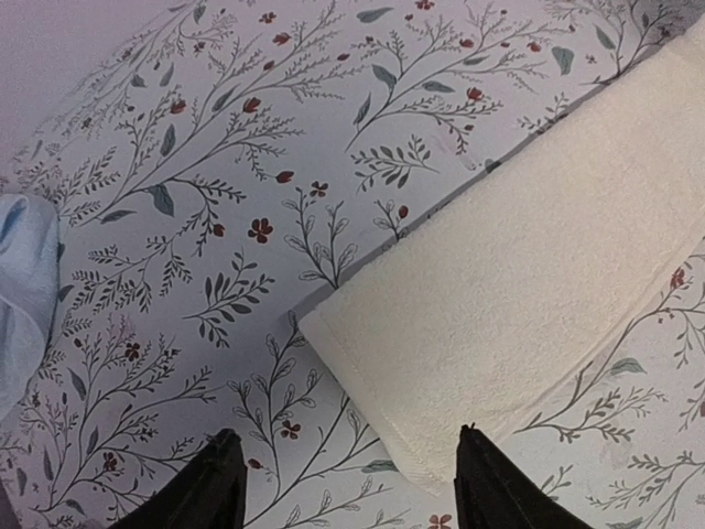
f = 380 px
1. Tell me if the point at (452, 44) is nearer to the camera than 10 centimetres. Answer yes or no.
No
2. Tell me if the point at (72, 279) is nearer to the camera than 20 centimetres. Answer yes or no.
No
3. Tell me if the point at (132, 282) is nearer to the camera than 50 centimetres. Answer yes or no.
Yes
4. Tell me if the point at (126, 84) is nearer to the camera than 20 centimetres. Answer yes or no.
No
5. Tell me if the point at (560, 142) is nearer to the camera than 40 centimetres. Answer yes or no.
Yes
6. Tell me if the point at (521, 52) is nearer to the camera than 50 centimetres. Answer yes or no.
Yes
